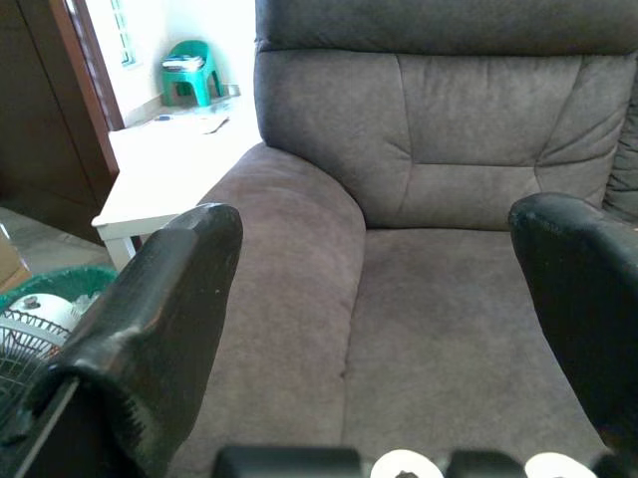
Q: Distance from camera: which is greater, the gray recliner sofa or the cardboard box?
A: cardboard box
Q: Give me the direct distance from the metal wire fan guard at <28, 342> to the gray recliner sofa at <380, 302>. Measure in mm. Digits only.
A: 494
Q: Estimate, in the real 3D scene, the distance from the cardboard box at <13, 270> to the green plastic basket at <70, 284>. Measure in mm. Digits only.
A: 164
